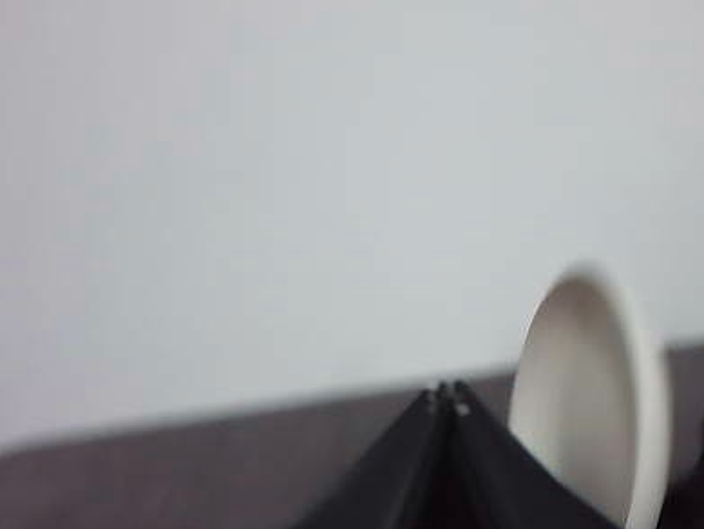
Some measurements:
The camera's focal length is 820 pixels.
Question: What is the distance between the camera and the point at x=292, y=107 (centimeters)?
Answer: 77.4cm or so.

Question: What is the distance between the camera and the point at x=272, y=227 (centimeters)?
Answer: 79.2cm or so.

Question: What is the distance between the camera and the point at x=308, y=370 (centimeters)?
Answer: 81.8cm or so.

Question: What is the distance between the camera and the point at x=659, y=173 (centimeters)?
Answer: 79.3cm or so.

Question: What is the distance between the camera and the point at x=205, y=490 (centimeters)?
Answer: 69.0cm or so.

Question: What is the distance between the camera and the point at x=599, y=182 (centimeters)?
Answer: 79.4cm or so.

